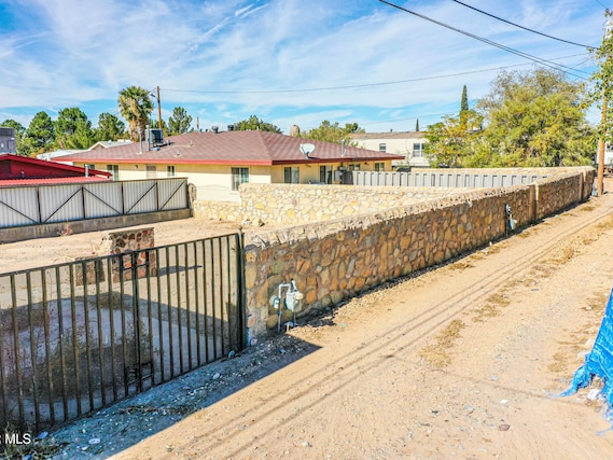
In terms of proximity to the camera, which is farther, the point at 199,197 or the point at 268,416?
the point at 199,197

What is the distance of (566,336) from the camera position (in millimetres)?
6977

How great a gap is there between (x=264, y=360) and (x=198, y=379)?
918 millimetres

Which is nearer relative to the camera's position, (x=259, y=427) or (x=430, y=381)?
(x=259, y=427)

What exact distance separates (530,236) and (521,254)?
9.85 feet

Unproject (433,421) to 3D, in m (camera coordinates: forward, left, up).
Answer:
(4.92, -1.30, -1.96)

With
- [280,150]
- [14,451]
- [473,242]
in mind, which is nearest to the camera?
[14,451]

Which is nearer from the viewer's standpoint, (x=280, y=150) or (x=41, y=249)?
(x=41, y=249)

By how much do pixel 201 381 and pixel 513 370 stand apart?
152 inches

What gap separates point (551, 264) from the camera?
11.4 m

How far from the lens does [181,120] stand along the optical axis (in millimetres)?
72644

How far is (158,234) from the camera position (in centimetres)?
1874

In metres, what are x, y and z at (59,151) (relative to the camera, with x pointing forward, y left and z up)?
(50.77, 26.27, 8.37)

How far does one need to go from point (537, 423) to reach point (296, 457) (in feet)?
7.97

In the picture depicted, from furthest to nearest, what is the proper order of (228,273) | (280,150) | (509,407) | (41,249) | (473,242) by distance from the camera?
1. (280,150)
2. (41,249)
3. (473,242)
4. (228,273)
5. (509,407)

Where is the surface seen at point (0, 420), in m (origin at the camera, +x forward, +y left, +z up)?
(4.46, 2.87, -1.79)

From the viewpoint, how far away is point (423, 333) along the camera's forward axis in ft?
24.0

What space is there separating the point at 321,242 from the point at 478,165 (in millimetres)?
30022

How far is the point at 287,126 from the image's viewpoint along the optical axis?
246ft

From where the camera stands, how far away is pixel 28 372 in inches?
237

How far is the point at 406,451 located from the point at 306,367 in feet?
6.56

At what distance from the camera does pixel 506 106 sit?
3424 cm

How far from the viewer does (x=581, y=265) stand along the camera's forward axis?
36.7 feet
